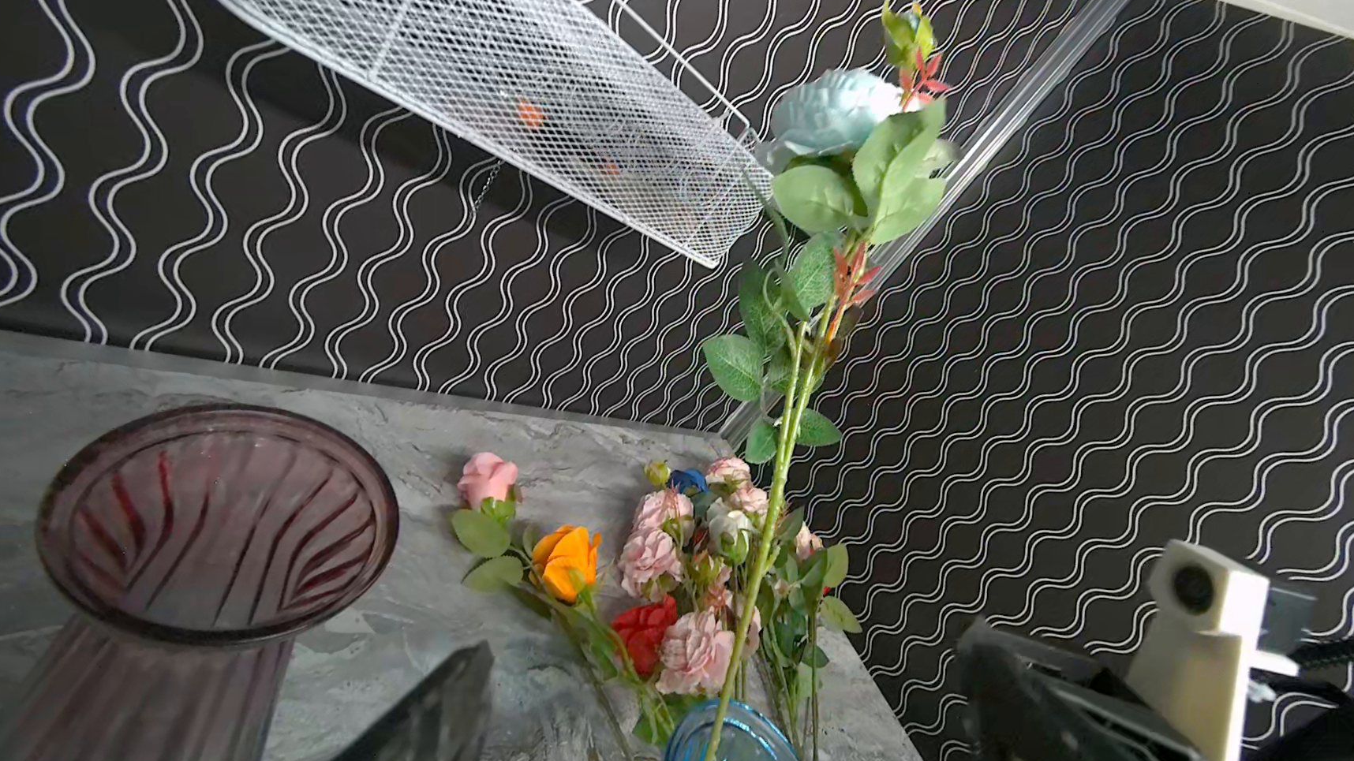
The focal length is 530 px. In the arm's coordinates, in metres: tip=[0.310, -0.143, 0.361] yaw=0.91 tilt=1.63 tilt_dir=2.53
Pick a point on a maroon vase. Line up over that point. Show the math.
Maroon vase: at (217, 527)
Where the gripper would land: below the image
Gap right in the image ≈ -0.131 m
Gap up in the image ≈ 0.105 m
Image right, in the arm's axes = (cos(yaw), sin(yaw)) = (cos(0.91), sin(0.91)) = (0.614, 0.790)
Image up, in the arm's axes = (-sin(yaw), cos(yaw)) = (-0.790, 0.614)
Move = gap right · image right + gap up · image up = -0.131 · (0.614, 0.790) + 0.105 · (-0.790, 0.614) = (-0.163, -0.039) m
Goal = tip + move = (0.310, -0.143) + (-0.163, -0.039) = (0.147, -0.182) m
Length of the move = √((-0.163)² + (-0.039)²) = 0.168 m
Lined up already (within 0.02 m)? 0.168 ≥ 0.02, so no
